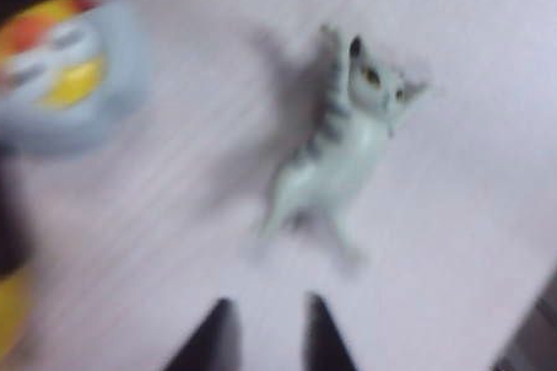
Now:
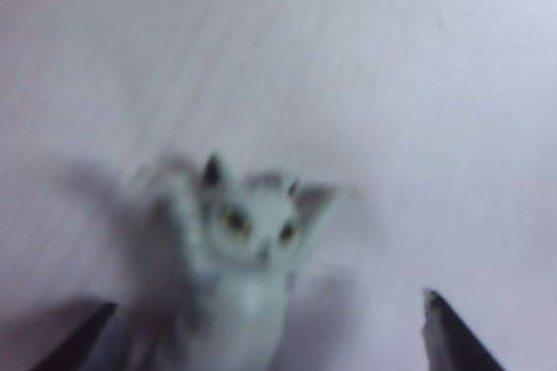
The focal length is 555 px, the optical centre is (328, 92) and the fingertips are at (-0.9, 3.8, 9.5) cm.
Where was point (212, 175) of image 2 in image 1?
[356, 48]
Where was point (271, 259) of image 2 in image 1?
[389, 107]
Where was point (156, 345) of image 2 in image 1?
[300, 146]
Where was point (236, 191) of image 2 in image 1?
[371, 59]
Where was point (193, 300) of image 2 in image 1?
[331, 122]
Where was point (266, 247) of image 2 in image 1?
[388, 97]
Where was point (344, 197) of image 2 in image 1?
[433, 91]
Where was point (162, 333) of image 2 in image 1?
[304, 141]
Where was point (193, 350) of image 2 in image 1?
[325, 153]
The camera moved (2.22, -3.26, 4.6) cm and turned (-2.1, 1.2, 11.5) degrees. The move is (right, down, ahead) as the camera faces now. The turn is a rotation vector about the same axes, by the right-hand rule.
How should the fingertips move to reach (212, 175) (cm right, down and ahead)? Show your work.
Match in image 1: (356, 48)
Lens distortion: small
With the camera's turn undone = (356, 48) rotated by (2.1, -1.2, -11.5) degrees = (333, 24)
Disparity in y = 24 − 175 = -151 px
Pixels from centre = 24 − 92 = -68 px
Depth = (focal length × move down − pixels from centre × move ahead) / disparity = (555 × (-3.26) − (-68) × 4.6) / (-151) = (-1809.3 − (-312.8)) / (-151) = -1496.5 / (-151) = 9.9 cm
Right of the camera = (x − centre x) × depth / focal length = (212 − 328) × 9.9 / 555 = -2.1 cm
Down from the camera = (y − centre y) × depth / focal length = (175 − 92) × 9.9 / 555 = 1.5 cm
From the fingertips = (right, down, depth) − fingertips = (-2.1, 1.5, 9.9) − (-0.9, 3.8, 9.5) = (-1.2, -2.3, 0.4) cm
If I closed now, would that point be between the fingertips? maybe
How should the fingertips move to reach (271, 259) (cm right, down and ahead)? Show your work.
Match in image 1: (389, 107)
Lens distortion: small
With the camera's turn undone = (389, 107) rotated by (2.1, -1.2, -11.5) degrees = (377, 76)
Disparity in y = 76 − 259 = -183 px
Pixels from centre = 76 − 92 = -16 px
Depth = (focal length × move down − pixels from centre × move ahead) / disparity = (555 × (-3.26) − (-16) × 4.6) / (-183) = (-1809.3 − (-73.6)) / (-183) = -1735.7 / (-183) = 9.5 cm
Right of the camera = (x − centre x) × depth / focal length = (271 − 328) × 9.5 / 555 = -1.0 cm
Down from the camera = (y − centre y) × depth / focal length = (259 − 92) × 9.5 / 555 = 2.9 cm
From the fingertips = (right, down, depth) − fingertips = (-1.0, 2.9, 9.5) − (-0.9, 3.8, 9.5) = (-0.1, -0.9, 0.0) cm
If I closed now, would that point be between the fingertips? yes
